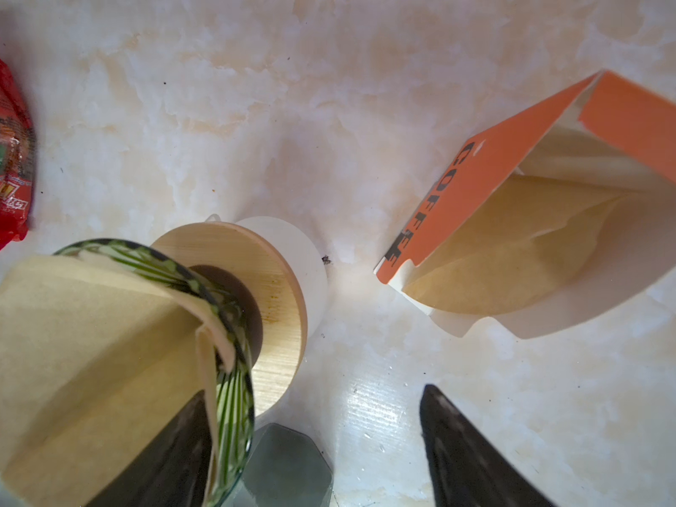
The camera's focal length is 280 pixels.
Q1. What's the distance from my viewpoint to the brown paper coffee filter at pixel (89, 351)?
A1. 0.105 m

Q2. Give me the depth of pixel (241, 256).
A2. 0.134 m

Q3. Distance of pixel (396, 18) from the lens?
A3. 0.197 m

